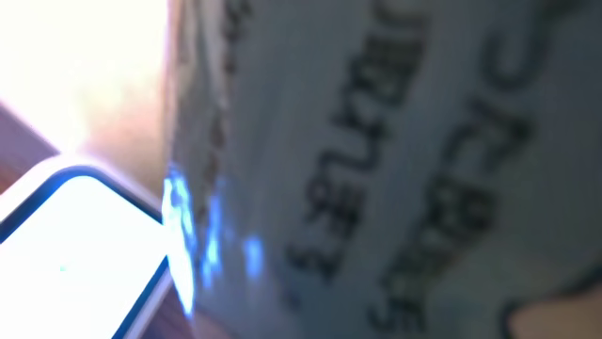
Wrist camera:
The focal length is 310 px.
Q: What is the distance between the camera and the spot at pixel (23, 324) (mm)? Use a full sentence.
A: The distance from the camera to the spot at pixel (23, 324) is 124 mm.
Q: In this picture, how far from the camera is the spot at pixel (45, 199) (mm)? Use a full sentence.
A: From the viewpoint of this photo, the spot at pixel (45, 199) is 138 mm away.
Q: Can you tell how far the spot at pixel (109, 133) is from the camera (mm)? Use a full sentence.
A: The range from the camera to the spot at pixel (109, 133) is 209 mm.
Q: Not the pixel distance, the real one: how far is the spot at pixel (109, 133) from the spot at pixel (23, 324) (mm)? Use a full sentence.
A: The 3D distance between the spot at pixel (109, 133) and the spot at pixel (23, 324) comes to 124 mm.
